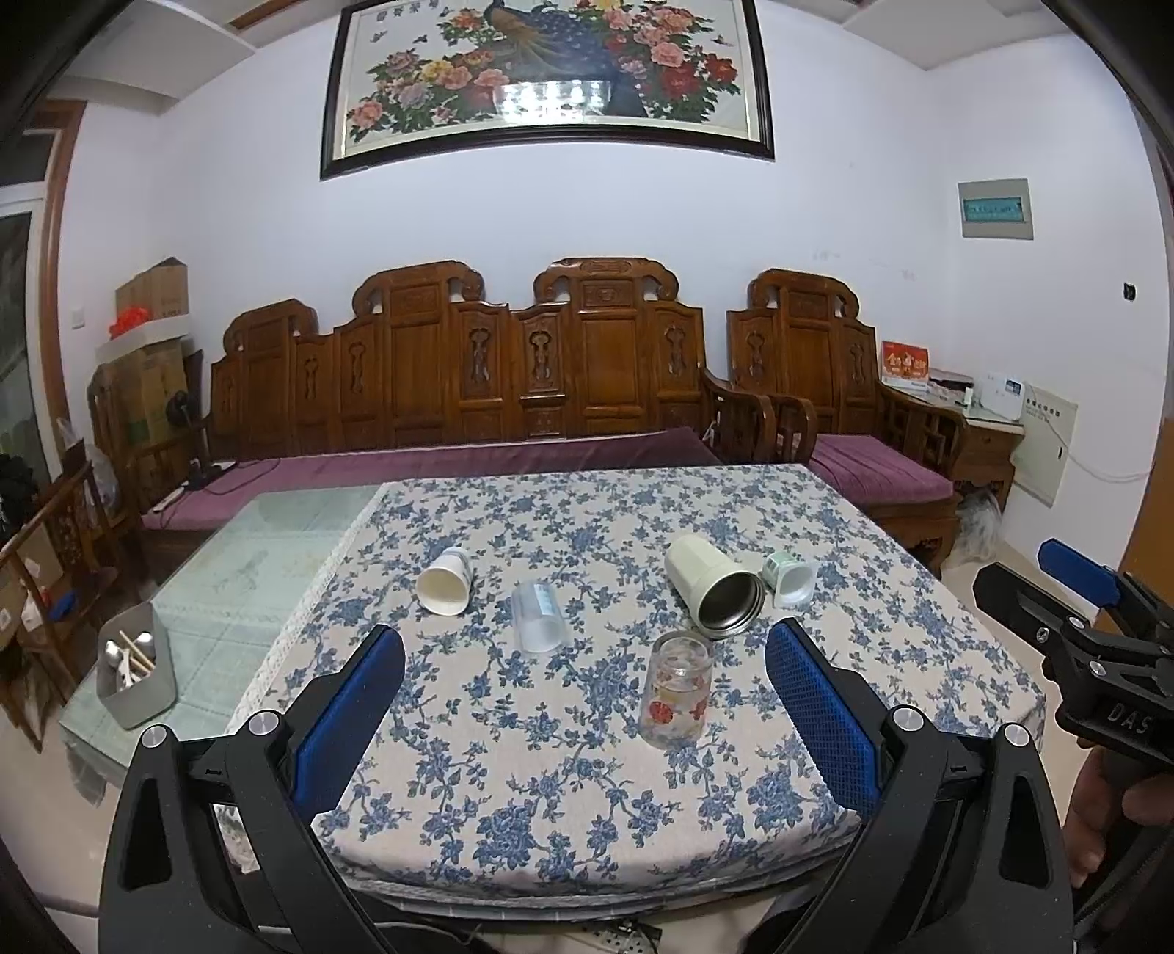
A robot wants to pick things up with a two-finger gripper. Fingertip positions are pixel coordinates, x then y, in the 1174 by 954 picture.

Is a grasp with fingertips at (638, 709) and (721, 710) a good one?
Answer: No

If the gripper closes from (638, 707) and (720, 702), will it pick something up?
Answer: No

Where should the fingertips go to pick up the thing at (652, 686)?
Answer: [[635, 672], [722, 683]]

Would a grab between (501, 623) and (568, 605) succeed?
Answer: Yes

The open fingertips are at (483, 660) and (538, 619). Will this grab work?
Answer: No

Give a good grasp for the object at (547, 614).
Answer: [[506, 624], [566, 613]]

